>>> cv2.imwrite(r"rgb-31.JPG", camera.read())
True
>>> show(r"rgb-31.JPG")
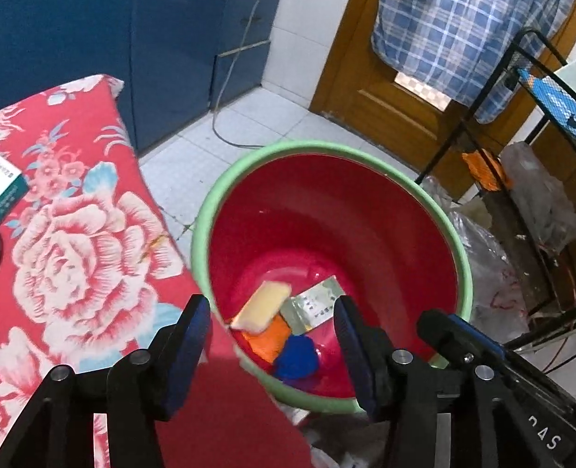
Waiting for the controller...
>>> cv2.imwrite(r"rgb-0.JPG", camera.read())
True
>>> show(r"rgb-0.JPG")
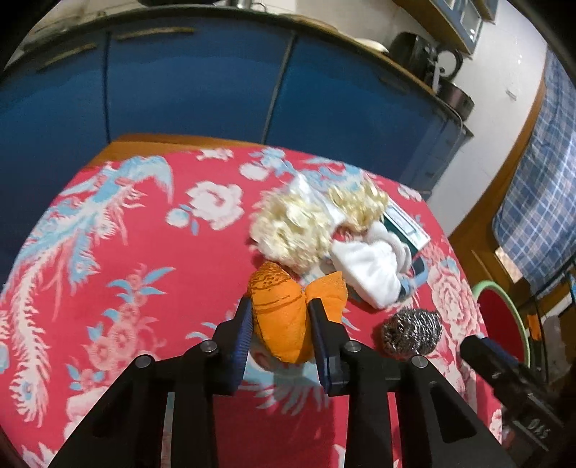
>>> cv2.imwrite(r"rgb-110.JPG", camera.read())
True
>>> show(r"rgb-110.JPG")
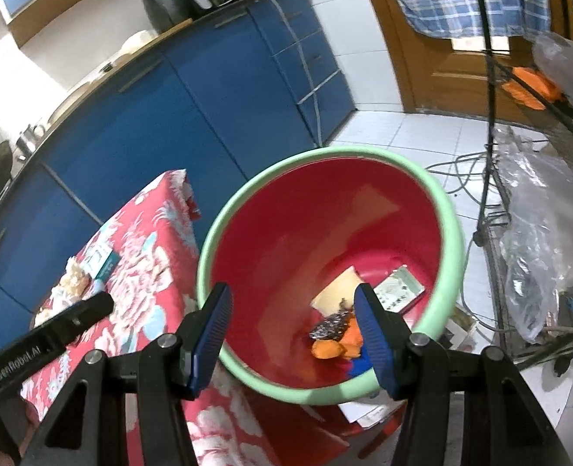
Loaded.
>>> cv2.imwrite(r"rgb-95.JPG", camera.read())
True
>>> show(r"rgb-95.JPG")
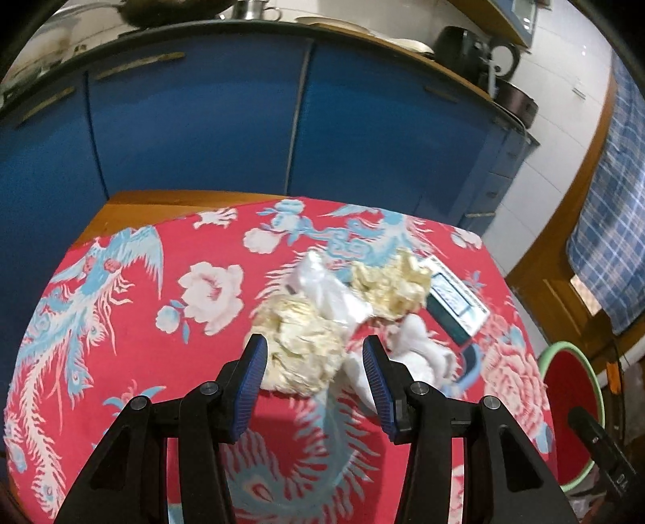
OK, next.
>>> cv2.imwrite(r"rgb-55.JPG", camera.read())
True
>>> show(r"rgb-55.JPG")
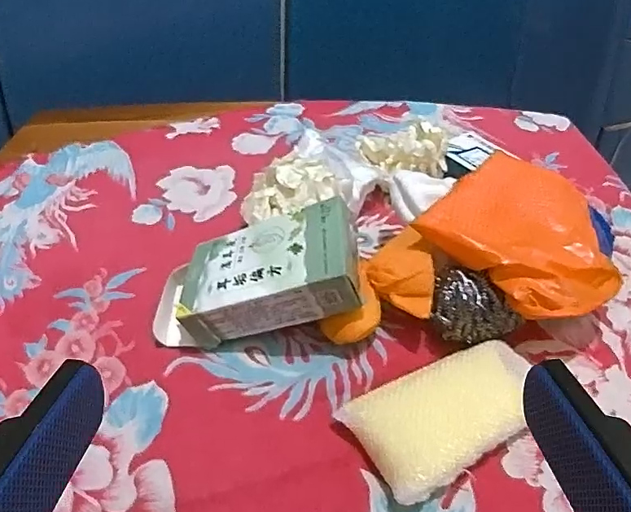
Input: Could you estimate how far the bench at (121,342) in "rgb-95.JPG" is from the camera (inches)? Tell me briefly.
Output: Roughly 6 inches.
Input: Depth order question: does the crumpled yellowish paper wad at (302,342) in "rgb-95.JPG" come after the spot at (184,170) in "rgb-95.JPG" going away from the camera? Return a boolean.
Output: false
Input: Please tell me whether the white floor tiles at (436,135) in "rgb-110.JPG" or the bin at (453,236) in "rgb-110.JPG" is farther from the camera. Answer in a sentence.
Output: That's the white floor tiles.
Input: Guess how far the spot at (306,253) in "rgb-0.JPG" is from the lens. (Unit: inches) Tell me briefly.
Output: Close to 6 inches.
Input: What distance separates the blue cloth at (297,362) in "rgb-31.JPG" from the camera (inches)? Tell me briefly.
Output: 15 inches.
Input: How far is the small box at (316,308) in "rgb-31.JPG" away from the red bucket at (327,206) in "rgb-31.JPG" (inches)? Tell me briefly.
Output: approx 6 inches
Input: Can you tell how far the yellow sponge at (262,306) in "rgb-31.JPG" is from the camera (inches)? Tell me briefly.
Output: Looks like 16 inches.
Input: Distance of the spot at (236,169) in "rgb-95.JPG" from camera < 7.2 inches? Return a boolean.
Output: false
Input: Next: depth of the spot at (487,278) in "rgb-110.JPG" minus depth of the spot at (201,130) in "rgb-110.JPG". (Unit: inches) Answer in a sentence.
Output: I'd say -9 inches.
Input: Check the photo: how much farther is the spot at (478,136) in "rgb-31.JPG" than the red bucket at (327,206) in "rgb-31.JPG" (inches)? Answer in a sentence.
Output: My estimate is 25 inches.
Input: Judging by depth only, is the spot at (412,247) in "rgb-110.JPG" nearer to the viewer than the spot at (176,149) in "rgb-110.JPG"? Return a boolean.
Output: true
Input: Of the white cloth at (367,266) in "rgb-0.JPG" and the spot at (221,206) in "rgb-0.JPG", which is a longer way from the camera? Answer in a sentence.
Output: That would be the spot at (221,206) in "rgb-0.JPG".
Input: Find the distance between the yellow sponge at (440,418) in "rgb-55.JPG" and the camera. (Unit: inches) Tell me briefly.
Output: About 8 inches from the camera.
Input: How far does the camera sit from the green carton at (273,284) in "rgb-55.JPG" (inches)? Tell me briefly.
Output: Depth: 9 inches.
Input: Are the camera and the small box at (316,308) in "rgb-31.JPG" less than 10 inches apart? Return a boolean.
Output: false
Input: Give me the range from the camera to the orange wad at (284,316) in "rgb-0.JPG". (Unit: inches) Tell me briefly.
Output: Looks like 4 inches.
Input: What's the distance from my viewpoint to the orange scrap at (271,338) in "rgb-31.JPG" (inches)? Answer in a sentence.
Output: The camera is 16 inches from the orange scrap at (271,338) in "rgb-31.JPG".
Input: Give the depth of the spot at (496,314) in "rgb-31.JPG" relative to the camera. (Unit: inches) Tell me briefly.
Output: Estimated at 17 inches.
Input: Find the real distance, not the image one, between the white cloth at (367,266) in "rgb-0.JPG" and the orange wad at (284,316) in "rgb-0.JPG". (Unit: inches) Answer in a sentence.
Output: They're about 3 inches apart.
